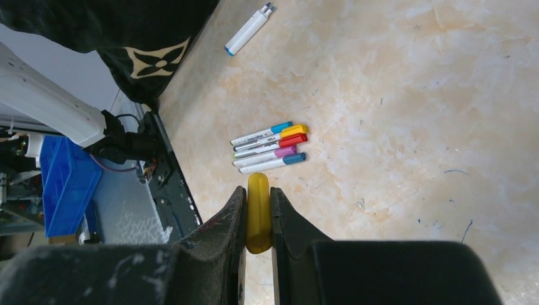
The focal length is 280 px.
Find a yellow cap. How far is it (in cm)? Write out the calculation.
Location: (296, 129)
Opposite edges: (280, 133), (307, 127)
Size in the image = √((307 − 280)² + (133 − 127)²) = 28 px
Real size ≈ 3.9 cm
Distance = focal length × real size ÷ size in the image = 280 × 3.9 ÷ 28 = 39.0 cm
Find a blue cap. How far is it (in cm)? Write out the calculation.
Location: (296, 158)
Opposite edges: (283, 161), (306, 155)
Size in the image = √((306 − 283)² + (161 − 155)²) = 24 px
Real size ≈ 3.2 cm
Distance = focal length × real size ÷ size in the image = 280 × 3.2 ÷ 24 = 37.3 cm
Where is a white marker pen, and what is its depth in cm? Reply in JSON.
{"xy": [257, 20], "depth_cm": 43.4}
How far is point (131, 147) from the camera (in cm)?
57.3
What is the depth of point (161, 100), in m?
0.650
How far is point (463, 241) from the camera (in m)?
0.247
